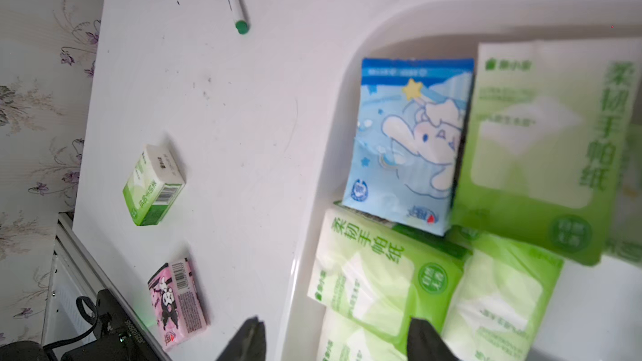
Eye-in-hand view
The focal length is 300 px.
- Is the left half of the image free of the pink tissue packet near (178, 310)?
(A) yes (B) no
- (B)
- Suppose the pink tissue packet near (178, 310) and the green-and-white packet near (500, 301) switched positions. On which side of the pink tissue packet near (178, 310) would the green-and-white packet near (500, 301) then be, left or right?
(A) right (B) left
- (B)
